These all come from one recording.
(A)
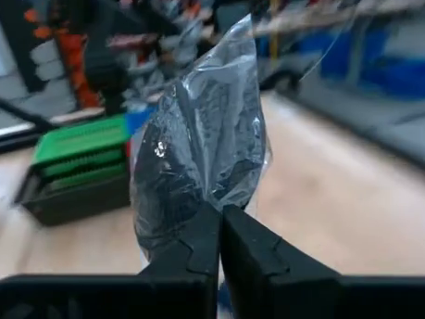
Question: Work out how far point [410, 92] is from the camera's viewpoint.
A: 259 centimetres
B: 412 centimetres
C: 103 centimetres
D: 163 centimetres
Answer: A: 259 centimetres

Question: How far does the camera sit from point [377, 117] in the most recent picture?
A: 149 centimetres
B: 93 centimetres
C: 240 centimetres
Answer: C: 240 centimetres

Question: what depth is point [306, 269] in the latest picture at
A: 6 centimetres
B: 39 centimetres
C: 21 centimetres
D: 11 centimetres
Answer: A: 6 centimetres

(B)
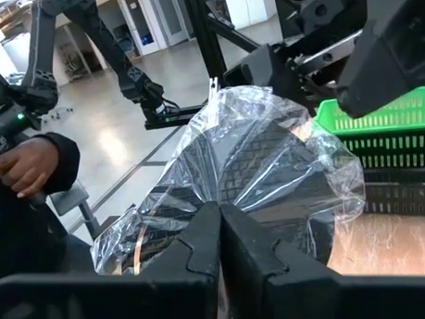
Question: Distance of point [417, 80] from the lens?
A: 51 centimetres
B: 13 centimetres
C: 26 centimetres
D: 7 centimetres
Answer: B: 13 centimetres

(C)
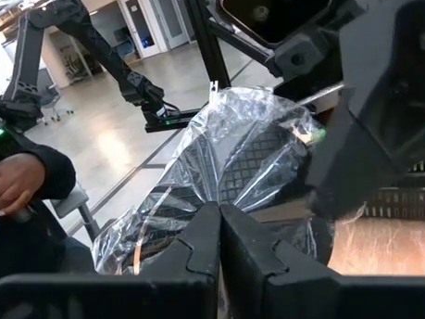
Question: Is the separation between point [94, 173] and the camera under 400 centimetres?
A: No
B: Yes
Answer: B: Yes

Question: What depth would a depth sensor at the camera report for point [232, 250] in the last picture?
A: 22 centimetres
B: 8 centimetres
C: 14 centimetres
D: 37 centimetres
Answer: B: 8 centimetres

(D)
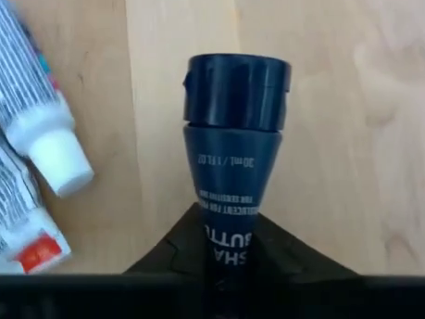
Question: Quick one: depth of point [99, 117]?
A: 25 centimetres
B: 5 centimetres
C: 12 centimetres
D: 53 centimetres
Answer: C: 12 centimetres

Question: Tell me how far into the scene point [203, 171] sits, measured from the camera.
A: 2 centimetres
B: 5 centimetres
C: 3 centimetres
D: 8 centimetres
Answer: D: 8 centimetres

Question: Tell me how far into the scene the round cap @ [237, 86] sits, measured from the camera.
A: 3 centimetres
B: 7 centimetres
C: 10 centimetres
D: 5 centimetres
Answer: B: 7 centimetres

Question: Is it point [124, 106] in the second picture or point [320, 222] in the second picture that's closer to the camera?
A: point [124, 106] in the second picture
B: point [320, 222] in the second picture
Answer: B: point [320, 222] in the second picture

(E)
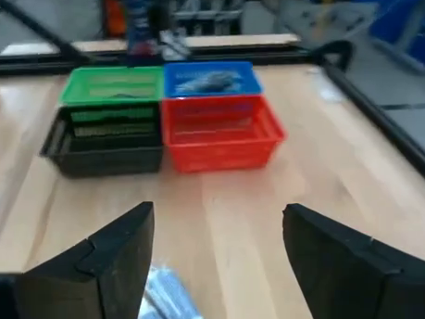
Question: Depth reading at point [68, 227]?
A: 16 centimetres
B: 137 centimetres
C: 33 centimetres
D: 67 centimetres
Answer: C: 33 centimetres

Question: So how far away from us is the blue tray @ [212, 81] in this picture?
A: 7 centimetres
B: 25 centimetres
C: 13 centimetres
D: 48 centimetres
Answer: D: 48 centimetres

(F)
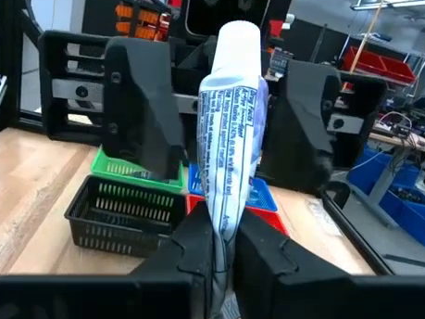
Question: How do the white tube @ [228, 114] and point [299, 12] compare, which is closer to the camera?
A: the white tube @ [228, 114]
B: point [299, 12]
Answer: A: the white tube @ [228, 114]

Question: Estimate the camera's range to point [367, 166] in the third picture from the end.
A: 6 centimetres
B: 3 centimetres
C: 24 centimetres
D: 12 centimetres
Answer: D: 12 centimetres

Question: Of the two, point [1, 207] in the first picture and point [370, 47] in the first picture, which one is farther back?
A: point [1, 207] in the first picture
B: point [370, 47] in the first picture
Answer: B: point [370, 47] in the first picture

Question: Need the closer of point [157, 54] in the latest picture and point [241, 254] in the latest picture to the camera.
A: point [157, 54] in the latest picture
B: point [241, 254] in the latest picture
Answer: B: point [241, 254] in the latest picture

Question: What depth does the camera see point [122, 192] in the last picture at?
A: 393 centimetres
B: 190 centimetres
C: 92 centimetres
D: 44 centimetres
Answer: D: 44 centimetres

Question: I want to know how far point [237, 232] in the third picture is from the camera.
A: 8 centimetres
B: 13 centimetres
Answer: A: 8 centimetres

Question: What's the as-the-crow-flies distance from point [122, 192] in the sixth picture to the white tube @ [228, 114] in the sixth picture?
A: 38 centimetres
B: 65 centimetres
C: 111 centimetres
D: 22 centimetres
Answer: A: 38 centimetres

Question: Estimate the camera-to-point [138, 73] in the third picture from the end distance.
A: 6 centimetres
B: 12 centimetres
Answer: B: 12 centimetres

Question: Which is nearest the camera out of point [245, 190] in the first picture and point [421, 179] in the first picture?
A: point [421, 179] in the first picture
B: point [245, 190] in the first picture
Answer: B: point [245, 190] in the first picture

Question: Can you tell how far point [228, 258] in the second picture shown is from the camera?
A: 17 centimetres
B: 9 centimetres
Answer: B: 9 centimetres

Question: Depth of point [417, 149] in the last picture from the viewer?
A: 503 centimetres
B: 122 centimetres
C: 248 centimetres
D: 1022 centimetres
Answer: C: 248 centimetres

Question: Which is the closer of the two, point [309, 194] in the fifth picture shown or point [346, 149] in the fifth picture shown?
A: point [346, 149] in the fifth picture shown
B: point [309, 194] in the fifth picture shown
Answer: B: point [309, 194] in the fifth picture shown

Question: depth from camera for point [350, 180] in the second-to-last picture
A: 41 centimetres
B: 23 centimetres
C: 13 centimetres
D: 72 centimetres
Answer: A: 41 centimetres

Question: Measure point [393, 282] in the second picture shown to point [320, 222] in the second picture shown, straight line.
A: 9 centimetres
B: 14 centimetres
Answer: A: 9 centimetres

